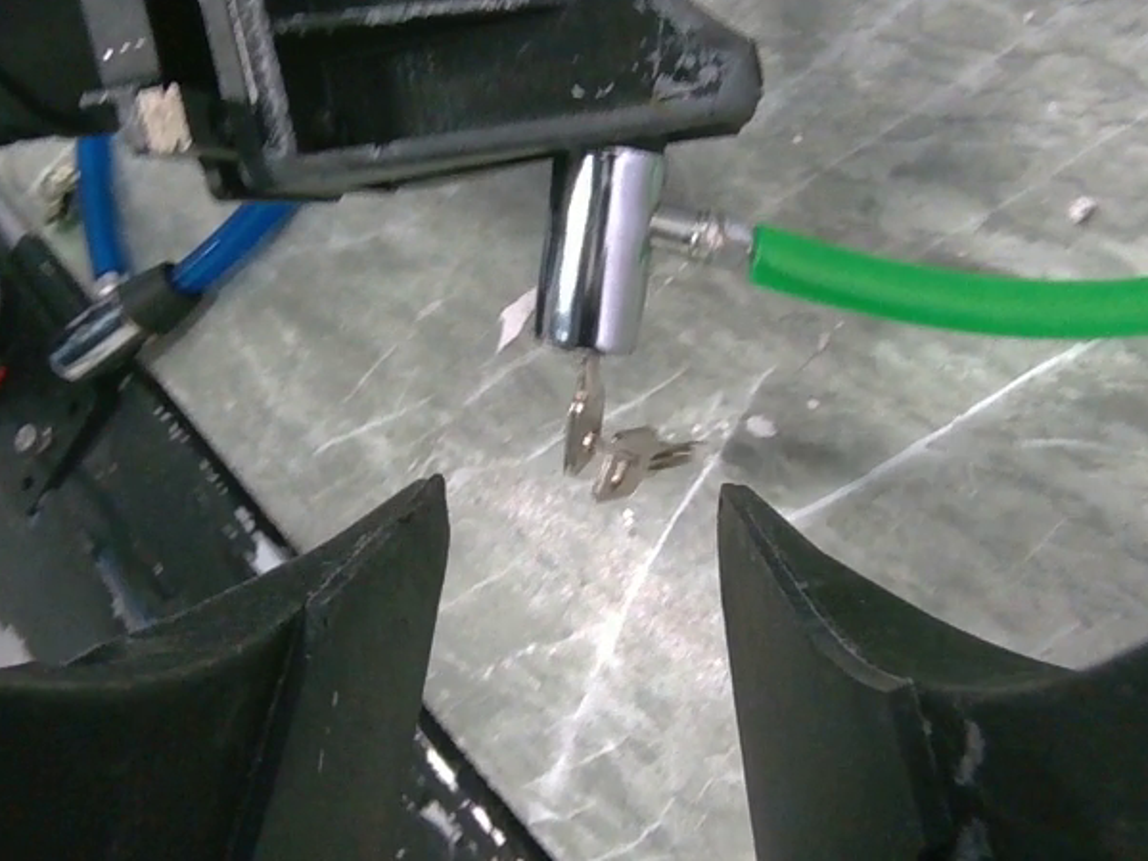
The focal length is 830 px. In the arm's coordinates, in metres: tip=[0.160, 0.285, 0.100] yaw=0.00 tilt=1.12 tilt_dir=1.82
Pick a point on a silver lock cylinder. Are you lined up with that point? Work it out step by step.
Silver lock cylinder: at (604, 181)
Where the gripper would land if it went straight down: (738, 519)
Error right in the picture ~ 0.008 m (measured parallel to the ground, though from here the point appears left of the landing spot)
Error up in the picture ~ 0.058 m
Picture right, in the arm's axes = (cos(yaw), sin(yaw)) = (cos(0.00), sin(0.00)) = (1.000, 0.000)
Picture up, in the arm's axes = (-sin(yaw), cos(yaw)) = (0.000, 1.000)
Move = error right * picture right + error up * picture up = 0.008 * (1.000, 0.000) + 0.058 * (0.000, 1.000) = (0.008, 0.058) m
Goal = tip + move = (0.160, 0.285) + (0.008, 0.058) = (0.168, 0.343) m
Distance to move = sqrt(0.008**2 + 0.058**2) = 0.059 m
Lined up (within 0.02 m)? 0.059 >= 0.02, so no
